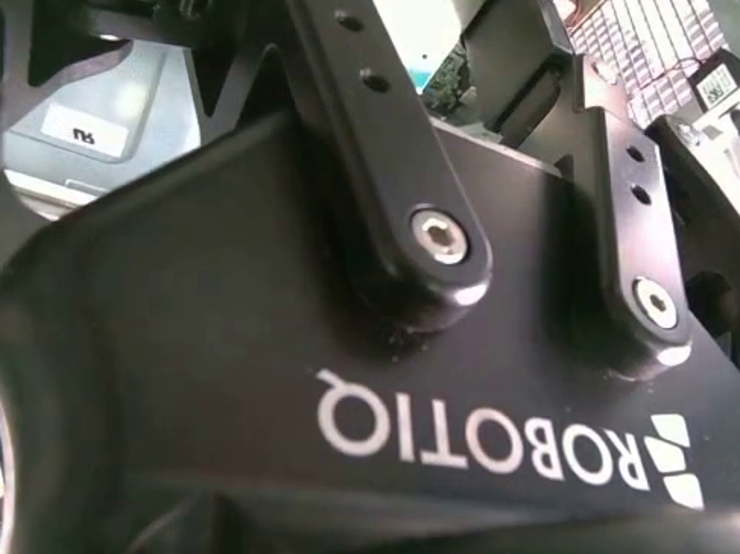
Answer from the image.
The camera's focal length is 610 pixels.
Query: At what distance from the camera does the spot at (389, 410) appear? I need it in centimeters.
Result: 6.7
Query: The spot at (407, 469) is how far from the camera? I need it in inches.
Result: 2.5
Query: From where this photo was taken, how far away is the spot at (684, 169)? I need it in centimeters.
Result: 12.5
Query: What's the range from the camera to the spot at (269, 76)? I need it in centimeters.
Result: 10.0
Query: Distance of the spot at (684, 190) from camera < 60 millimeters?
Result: No.
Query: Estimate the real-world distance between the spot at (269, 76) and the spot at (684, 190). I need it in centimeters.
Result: 8.9
